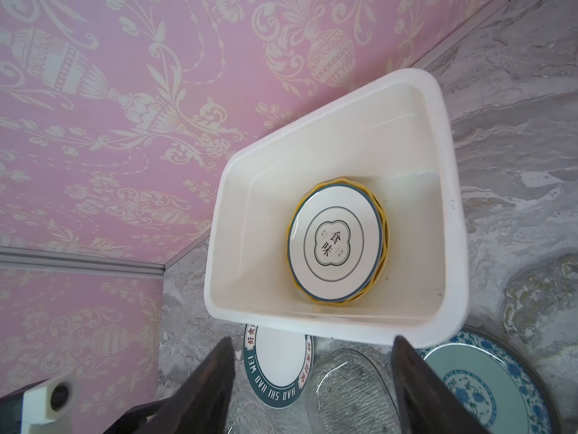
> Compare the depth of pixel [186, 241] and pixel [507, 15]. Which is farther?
pixel [186, 241]
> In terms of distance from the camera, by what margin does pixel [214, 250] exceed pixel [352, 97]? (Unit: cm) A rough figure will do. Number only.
12
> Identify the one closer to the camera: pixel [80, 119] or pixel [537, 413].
pixel [537, 413]
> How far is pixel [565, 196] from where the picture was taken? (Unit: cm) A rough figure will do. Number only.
25
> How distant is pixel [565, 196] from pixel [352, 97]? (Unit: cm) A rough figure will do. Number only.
26
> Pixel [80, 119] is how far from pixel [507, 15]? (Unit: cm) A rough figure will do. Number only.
68
